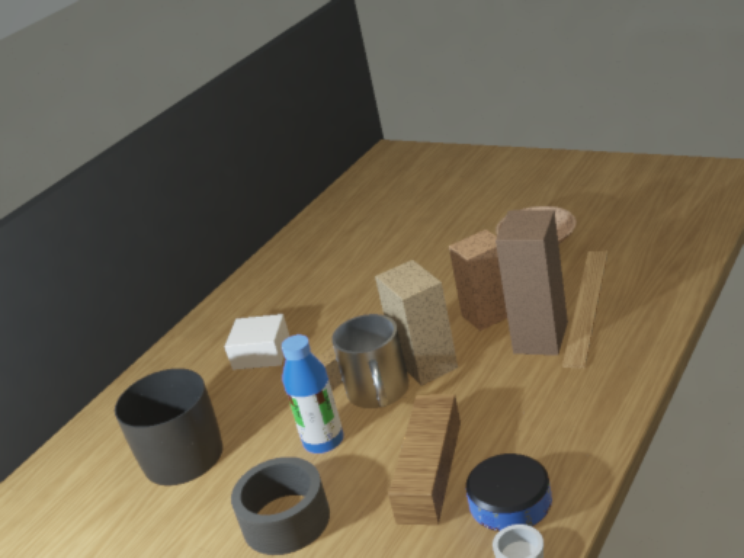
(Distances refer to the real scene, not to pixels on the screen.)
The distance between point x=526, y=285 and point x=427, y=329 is 5.1 in.
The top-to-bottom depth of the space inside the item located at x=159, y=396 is 3.5 in.
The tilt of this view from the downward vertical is 59 deg.
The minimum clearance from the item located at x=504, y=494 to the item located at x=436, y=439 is 1.1 in.
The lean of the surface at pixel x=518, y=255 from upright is 0 deg.
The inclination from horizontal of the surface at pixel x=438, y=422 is 0 deg.
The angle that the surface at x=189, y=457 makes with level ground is 87 deg.
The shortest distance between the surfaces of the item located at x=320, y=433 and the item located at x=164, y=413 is 3.8 in.
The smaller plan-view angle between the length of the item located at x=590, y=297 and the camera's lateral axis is 73 deg.
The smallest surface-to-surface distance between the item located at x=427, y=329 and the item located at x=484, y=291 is 2.5 in.
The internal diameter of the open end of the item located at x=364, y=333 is 2.9 in.
